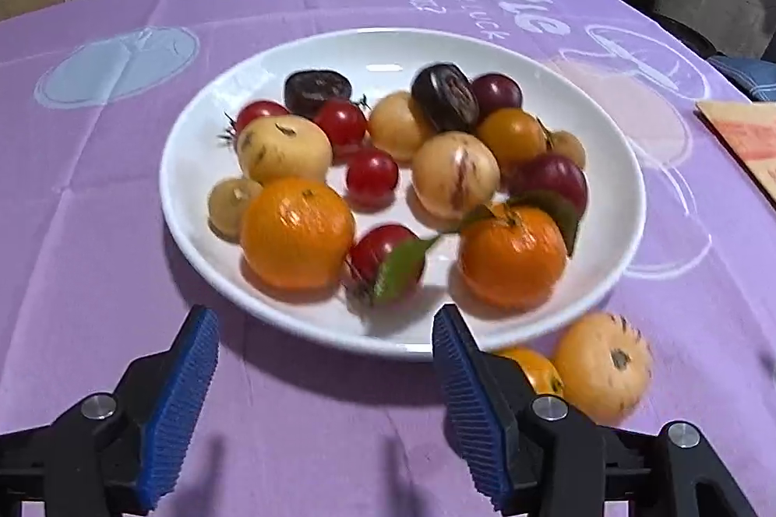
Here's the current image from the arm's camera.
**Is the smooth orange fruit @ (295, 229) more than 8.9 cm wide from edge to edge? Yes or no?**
No.

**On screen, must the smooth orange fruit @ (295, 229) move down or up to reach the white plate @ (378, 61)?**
Up.

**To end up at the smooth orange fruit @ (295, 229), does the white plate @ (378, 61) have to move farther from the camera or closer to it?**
Closer.

